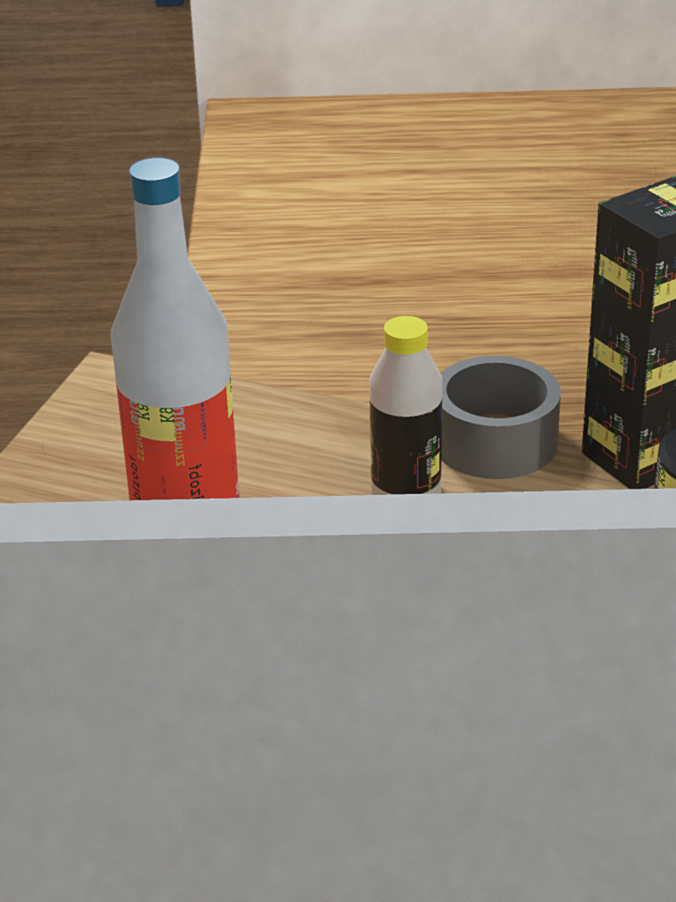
Question: Less than 8 ft from the camera: is that where the bottle at (172, 358) is?
Answer: yep

Question: Find the depth of the surface at (610, 292).
Answer: approx. 4.1 ft

Question: How far is the bottle at (172, 358) to the surface at (567, 195)?
Answer: approx. 2.2 ft

Question: Camera-to-surface at (650, 192) range?
Answer: approx. 4.1 ft

Question: What is the true 3D distance from the surface at (610, 292) to the surface at (484, 470)?
Answer: approx. 0.5 ft

Question: Estimate the camera's range to the surface at (166, 163).
Answer: approx. 3.6 ft

Question: Would you say the surface at (578, 246) sits under 8 ft away from the camera?
Answer: yep

Question: Which is closer to the camera if you compare the surface at (114, 460) and the surface at (567, 195)?
Answer: the surface at (114, 460)

